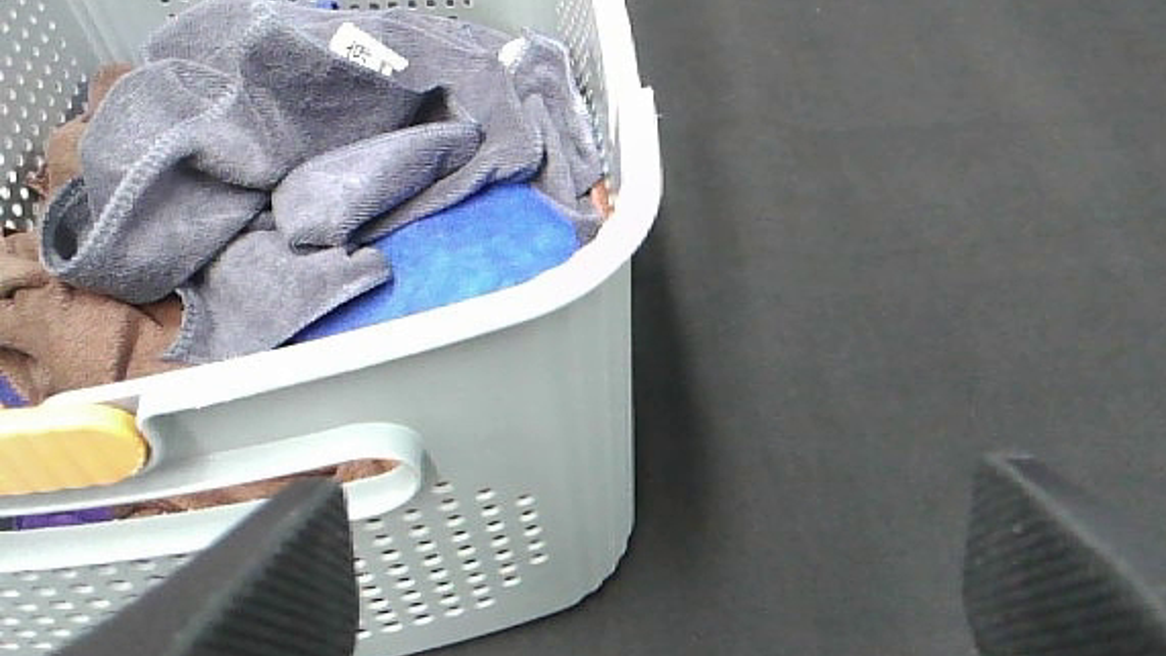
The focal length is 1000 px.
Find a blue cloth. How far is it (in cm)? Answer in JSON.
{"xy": [505, 236], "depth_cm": 41.0}
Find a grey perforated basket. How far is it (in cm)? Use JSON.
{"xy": [497, 395], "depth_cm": 24.6}
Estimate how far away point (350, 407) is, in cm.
23.1
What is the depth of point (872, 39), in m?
0.60
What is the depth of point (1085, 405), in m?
0.42
